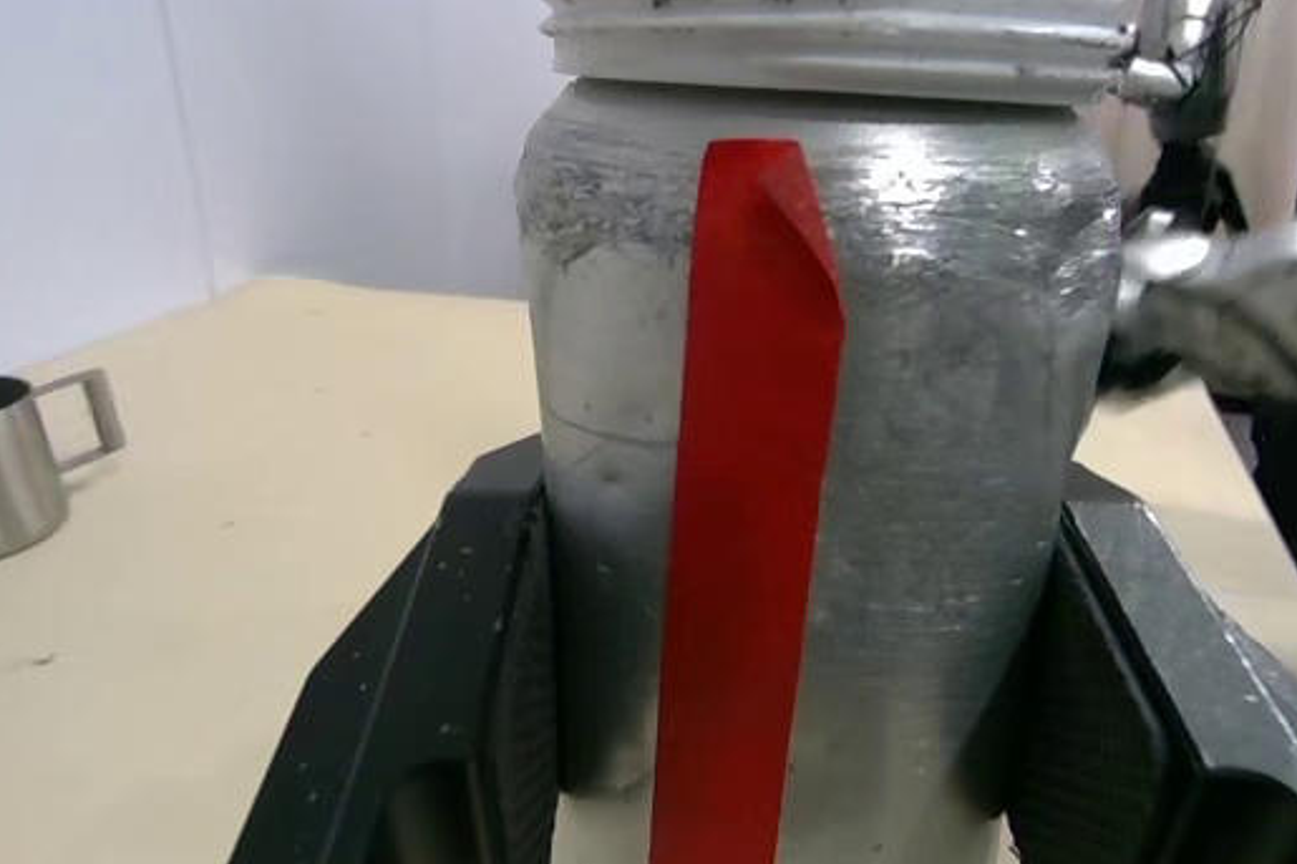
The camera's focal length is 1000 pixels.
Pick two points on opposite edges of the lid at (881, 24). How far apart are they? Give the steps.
True span ≈ 4.0 cm
Edge pixels: (551, 5), (1127, 39)
Span in the image = sqrt((1127 - 551)^2 + (39 - 5)^2) = 577 px
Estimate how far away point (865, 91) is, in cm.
6.3
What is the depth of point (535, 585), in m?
0.074
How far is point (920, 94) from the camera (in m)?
0.063
